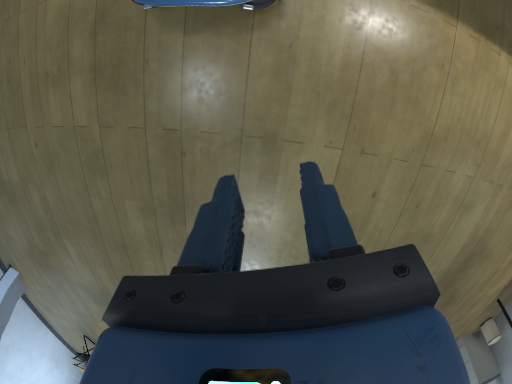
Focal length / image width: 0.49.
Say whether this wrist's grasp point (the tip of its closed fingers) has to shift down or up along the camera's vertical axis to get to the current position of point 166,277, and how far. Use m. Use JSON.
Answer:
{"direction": "down", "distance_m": 0.029}

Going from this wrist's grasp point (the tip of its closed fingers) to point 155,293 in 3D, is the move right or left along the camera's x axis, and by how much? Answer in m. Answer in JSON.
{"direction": "left", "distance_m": 0.039}

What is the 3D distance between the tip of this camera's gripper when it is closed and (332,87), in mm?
979

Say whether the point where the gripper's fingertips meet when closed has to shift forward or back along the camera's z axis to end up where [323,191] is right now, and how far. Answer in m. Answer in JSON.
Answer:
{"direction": "back", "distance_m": 0.043}

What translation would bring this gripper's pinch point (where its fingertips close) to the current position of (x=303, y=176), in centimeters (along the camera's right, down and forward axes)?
(1.6, -0.6, -2.5)

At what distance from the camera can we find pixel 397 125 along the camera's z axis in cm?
102.4

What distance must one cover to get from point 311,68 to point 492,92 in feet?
3.529

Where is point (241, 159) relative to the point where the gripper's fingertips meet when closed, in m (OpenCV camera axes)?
(-0.077, -0.151, 1.012)

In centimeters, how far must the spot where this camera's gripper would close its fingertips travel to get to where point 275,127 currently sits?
96.9

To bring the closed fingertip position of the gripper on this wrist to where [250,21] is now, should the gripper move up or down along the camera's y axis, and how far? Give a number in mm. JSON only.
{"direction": "up", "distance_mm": 685}

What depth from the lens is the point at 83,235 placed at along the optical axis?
152.3 centimetres

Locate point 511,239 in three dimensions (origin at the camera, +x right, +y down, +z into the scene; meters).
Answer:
(2.328, 0.433, 1.377)

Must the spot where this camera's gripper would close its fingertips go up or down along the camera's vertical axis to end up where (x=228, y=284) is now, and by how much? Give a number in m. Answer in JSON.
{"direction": "down", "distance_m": 0.028}

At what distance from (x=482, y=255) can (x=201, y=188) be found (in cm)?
231.7

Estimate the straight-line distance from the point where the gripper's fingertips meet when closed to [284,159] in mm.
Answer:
1020

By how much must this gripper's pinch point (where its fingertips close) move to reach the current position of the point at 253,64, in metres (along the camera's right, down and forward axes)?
(-0.019, -0.525, 0.784)

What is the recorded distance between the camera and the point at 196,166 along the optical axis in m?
1.195

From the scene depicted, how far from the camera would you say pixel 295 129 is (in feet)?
3.529

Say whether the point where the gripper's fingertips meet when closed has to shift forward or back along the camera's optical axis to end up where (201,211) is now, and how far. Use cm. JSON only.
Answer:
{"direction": "back", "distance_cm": 3.4}

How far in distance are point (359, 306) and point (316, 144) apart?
1113 millimetres
